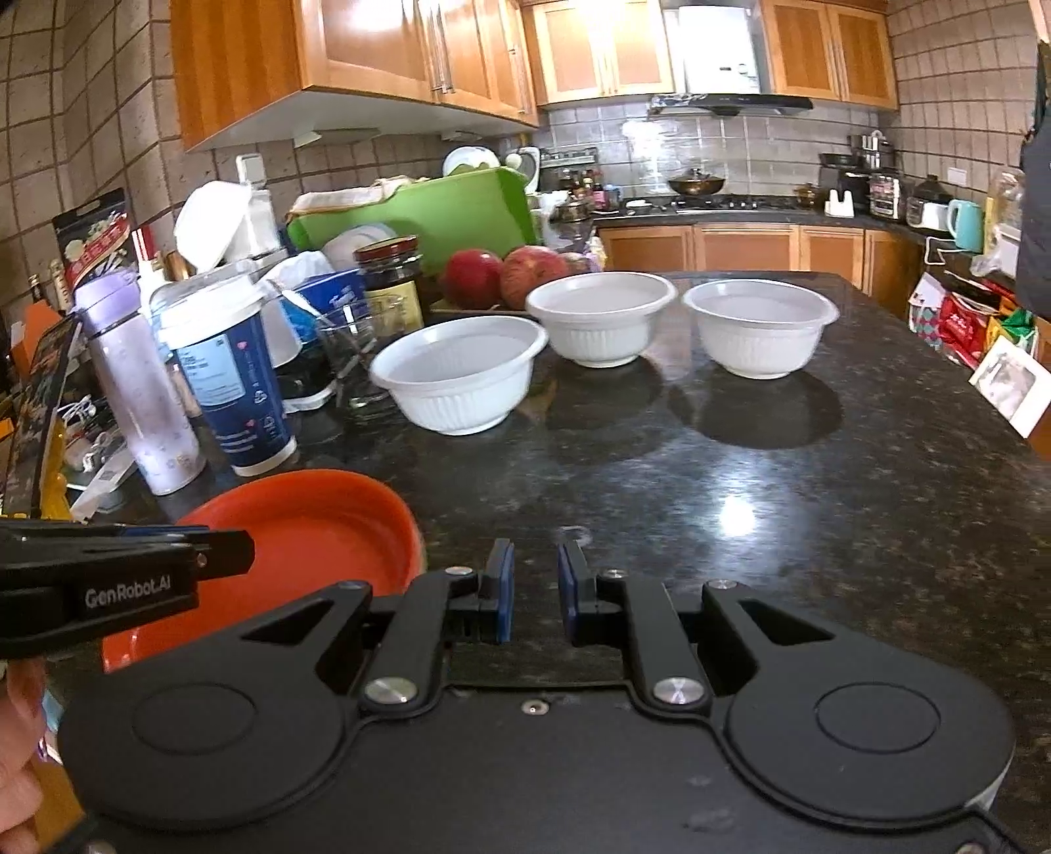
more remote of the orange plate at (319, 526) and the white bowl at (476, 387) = white bowl
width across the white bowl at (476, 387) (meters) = 0.100
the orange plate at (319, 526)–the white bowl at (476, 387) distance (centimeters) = 13.6
